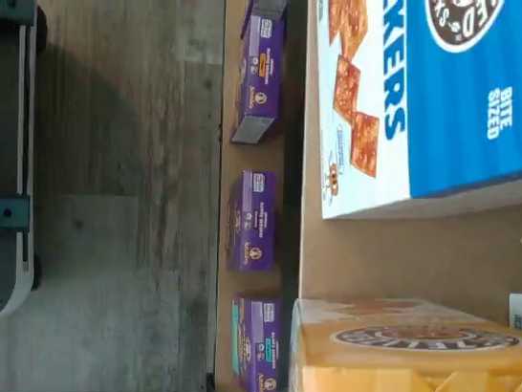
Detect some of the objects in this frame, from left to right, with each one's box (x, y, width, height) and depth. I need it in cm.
black metal cart: [0, 0, 47, 315], 67.3 cm
purple box: [226, 171, 50, 100], 78.3 cm
purple box: [231, 15, 53, 128], 79.7 cm

